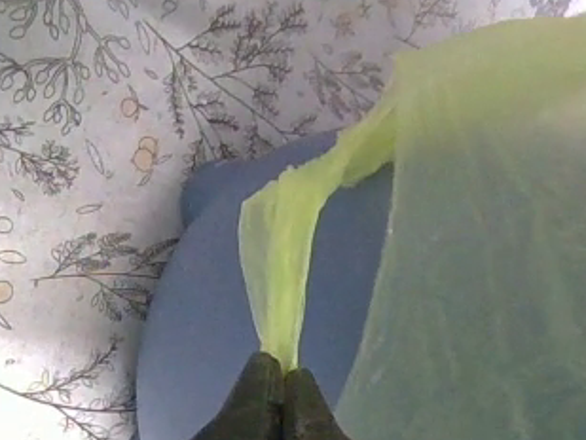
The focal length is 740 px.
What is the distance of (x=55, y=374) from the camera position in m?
0.267

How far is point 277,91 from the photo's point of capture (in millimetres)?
334

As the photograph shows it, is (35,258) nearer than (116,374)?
Yes

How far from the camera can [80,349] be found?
274mm

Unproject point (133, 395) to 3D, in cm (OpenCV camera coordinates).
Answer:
(-6.5, 7.2, 29.6)

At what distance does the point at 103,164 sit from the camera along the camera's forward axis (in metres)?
0.272

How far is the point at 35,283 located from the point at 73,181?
0.039m

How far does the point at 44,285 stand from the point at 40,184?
3.6 cm

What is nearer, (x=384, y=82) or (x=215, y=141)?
(x=215, y=141)

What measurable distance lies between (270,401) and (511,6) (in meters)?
0.424

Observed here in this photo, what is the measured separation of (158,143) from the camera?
28.9cm

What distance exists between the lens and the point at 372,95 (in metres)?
0.387

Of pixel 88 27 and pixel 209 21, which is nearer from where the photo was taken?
pixel 88 27

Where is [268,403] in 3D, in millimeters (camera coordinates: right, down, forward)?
(-4, 29, 116)

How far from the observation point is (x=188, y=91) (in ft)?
0.975

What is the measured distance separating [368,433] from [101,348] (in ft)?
0.497

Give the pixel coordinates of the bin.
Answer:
(205, 311)

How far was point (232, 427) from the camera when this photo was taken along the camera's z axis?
4.07 inches
